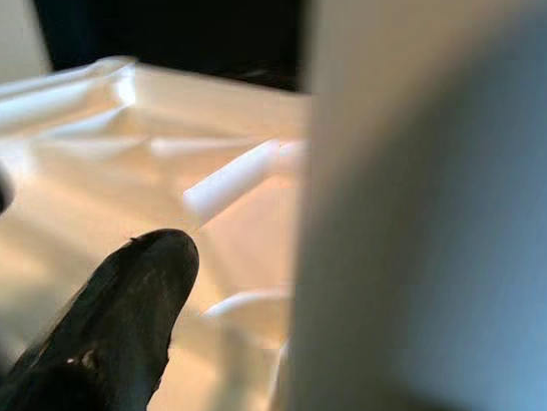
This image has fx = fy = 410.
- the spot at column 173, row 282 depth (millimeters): 85
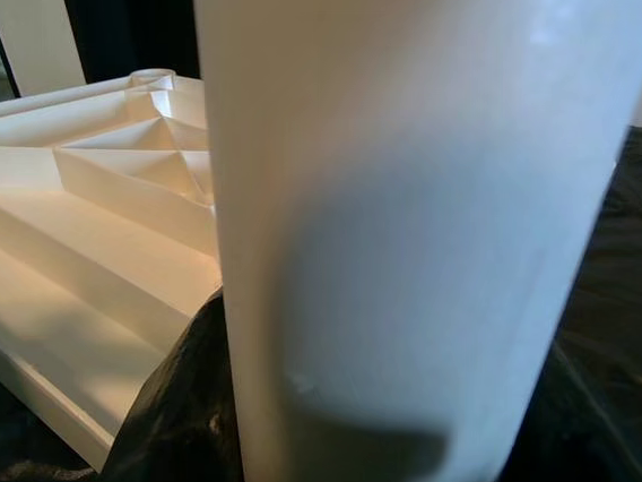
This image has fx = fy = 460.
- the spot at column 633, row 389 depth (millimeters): 183
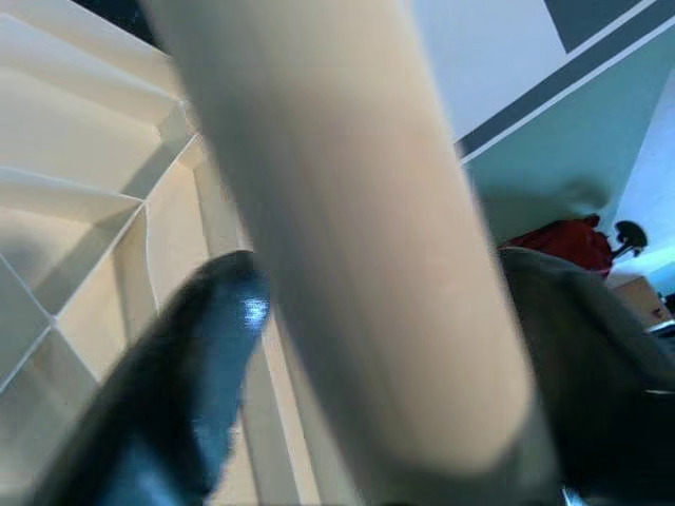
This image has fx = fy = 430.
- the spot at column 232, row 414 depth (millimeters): 72
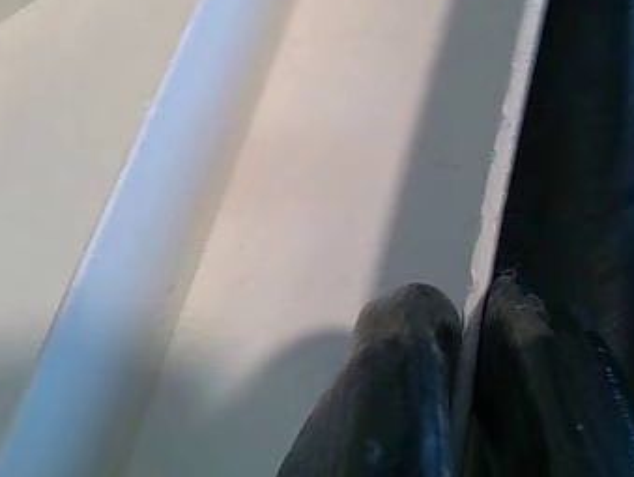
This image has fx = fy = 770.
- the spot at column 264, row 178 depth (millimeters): 148
